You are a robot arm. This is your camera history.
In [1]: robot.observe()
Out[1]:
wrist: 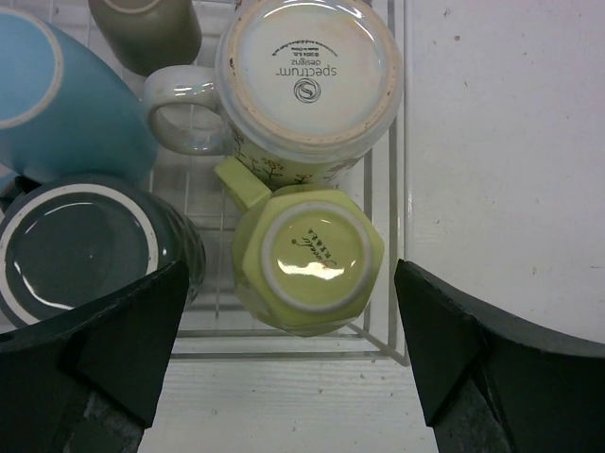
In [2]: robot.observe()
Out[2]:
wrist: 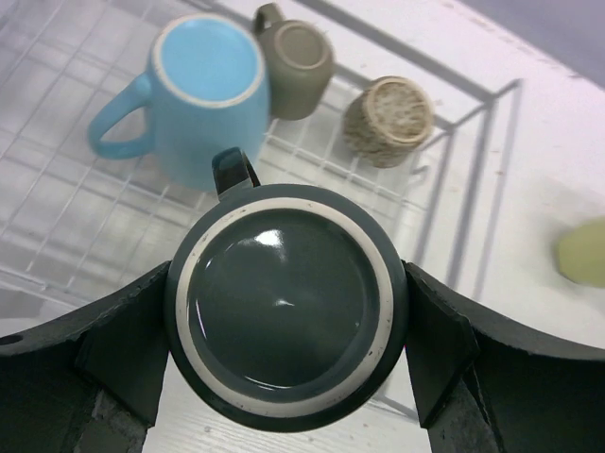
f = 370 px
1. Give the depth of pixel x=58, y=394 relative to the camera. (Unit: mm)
Approx. 72 millimeters.
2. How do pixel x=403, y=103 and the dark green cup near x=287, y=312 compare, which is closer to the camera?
The dark green cup near x=287, y=312.
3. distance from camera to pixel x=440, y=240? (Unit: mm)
Approx. 385 millimeters.
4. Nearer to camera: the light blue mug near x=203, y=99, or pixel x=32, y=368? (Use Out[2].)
Pixel x=32, y=368.
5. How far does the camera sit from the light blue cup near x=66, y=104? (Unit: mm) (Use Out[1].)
Approx. 168 millimeters.
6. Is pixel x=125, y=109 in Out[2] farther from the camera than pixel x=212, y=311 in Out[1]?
No.
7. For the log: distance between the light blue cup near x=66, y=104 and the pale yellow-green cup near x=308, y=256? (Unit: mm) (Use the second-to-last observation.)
Approx. 132 millimeters.
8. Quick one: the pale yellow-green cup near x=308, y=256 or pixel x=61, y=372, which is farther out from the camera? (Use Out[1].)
The pale yellow-green cup near x=308, y=256.
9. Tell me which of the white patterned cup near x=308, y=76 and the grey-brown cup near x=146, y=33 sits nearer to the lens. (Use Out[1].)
The white patterned cup.
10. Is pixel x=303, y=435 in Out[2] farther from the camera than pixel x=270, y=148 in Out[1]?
Yes.
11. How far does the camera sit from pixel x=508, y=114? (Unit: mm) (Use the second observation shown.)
Approx. 453 millimeters.
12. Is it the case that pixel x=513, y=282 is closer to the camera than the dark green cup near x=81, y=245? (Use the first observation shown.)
No.
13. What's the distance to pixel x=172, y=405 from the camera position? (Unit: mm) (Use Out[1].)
Approx. 288 millimeters.
